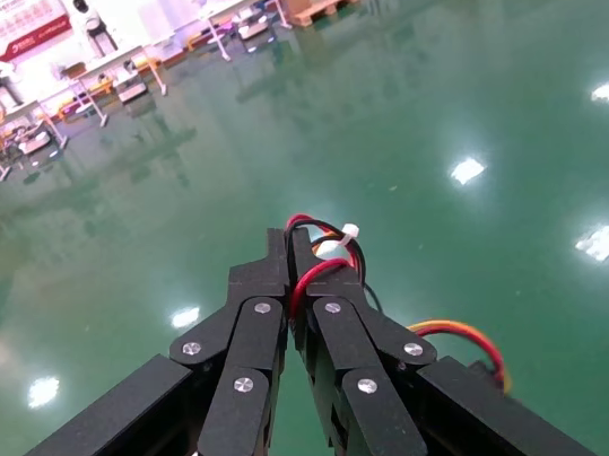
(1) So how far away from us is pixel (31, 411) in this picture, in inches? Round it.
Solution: 93 in
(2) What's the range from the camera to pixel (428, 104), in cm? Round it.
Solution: 307 cm
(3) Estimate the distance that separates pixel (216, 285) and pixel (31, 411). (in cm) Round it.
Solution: 115 cm
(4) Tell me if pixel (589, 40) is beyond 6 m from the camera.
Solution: no
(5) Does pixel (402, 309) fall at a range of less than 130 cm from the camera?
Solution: no
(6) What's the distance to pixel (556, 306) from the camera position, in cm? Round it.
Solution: 178 cm
